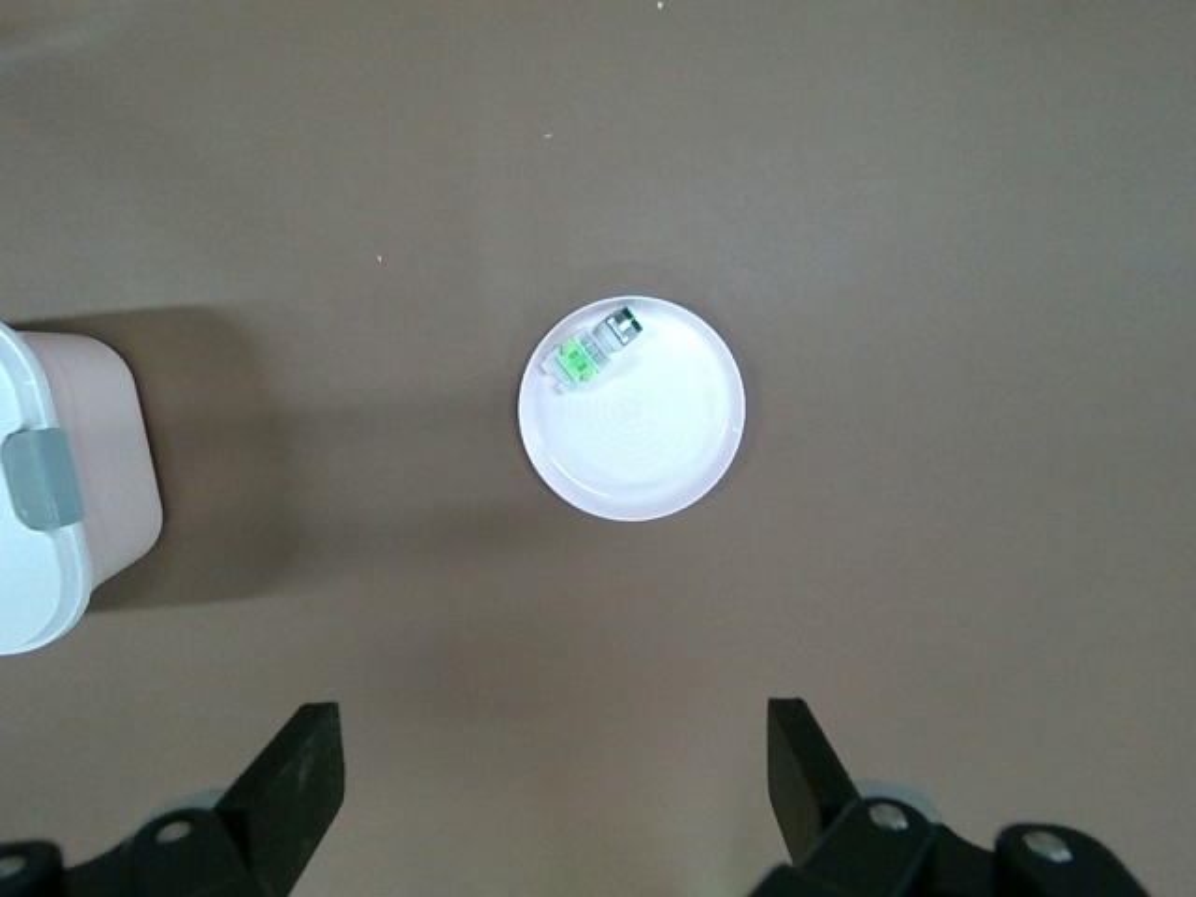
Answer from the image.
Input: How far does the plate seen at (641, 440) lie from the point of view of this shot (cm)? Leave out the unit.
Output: 61.1
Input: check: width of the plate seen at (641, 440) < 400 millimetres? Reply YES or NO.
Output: YES.
